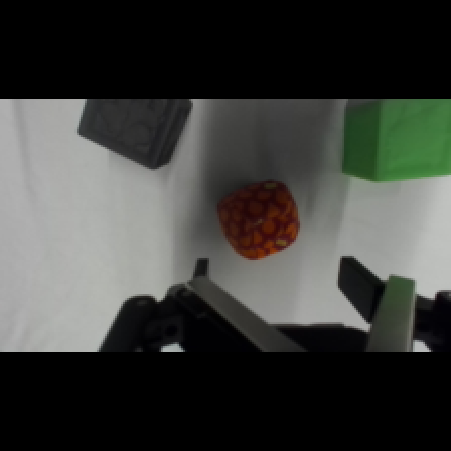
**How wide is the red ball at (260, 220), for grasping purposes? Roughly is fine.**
Around 63 mm, I'd say.

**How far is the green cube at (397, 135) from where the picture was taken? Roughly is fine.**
It's about 170 mm away.

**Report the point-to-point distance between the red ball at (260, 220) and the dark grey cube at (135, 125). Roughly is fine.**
I'd say 110 mm.

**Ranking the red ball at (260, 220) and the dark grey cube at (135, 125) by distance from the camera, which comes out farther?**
The farther one is the red ball.

